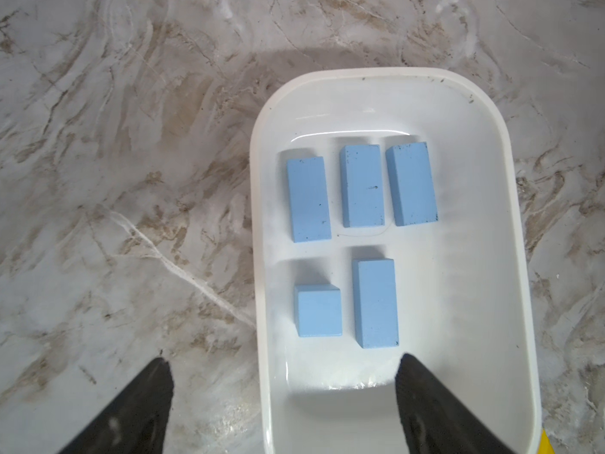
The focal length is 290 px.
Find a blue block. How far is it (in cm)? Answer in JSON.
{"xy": [407, 158], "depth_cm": 22.7}
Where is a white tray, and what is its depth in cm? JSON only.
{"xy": [464, 313], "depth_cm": 22.0}
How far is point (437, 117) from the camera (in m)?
0.214
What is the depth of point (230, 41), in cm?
24.4
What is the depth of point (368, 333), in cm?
21.3
